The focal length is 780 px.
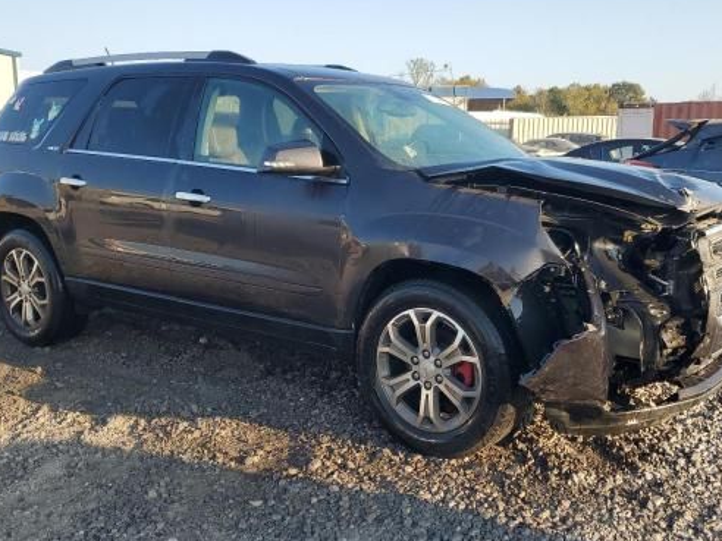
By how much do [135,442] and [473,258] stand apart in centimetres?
195

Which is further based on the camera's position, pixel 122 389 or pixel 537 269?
pixel 122 389

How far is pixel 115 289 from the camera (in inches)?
196

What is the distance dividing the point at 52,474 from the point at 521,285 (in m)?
2.34

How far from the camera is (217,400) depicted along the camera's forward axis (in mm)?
4473

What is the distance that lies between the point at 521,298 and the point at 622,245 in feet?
1.82

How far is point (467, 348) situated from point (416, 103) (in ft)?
6.18

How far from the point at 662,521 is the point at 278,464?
1730 millimetres

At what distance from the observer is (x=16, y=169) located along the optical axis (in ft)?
17.8

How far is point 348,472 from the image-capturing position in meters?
3.62

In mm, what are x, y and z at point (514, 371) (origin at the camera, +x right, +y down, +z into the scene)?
(688, 454, 3484)

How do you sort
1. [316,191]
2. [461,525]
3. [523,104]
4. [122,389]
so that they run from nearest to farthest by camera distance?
1. [461,525]
2. [316,191]
3. [122,389]
4. [523,104]

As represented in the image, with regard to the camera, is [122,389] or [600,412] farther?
[122,389]

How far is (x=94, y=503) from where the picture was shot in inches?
134

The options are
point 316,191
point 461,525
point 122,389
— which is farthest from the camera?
point 122,389

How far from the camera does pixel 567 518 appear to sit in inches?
126

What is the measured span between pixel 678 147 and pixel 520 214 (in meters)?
4.87

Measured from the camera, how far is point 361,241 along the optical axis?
12.5 feet

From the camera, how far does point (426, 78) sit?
195 ft

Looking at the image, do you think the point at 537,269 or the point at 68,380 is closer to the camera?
the point at 537,269

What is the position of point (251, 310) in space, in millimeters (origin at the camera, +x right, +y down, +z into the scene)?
(-601, 218, 4319)

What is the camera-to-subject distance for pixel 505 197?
3.54m

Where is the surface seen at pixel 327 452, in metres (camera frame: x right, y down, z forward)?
(-0.16, 0.89, 3.82)
